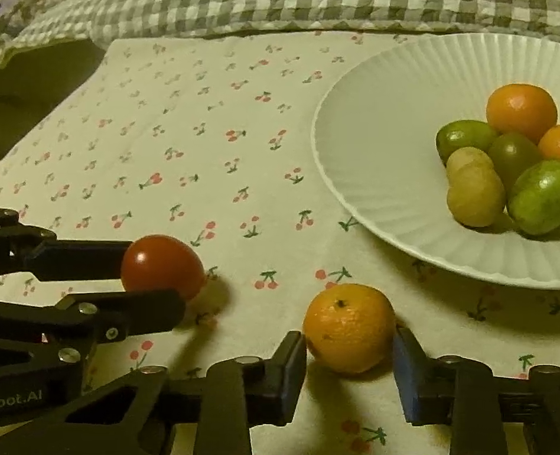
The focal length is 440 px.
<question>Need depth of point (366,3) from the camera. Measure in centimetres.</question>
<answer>35.7 cm</answer>
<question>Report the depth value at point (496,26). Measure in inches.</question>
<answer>12.0 in</answer>
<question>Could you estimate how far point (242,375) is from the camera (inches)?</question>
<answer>3.6 in</answer>
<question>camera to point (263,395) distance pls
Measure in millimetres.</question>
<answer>95 mm</answer>
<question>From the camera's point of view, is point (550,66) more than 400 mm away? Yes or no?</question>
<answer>no</answer>
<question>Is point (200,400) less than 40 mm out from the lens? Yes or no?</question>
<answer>no</answer>
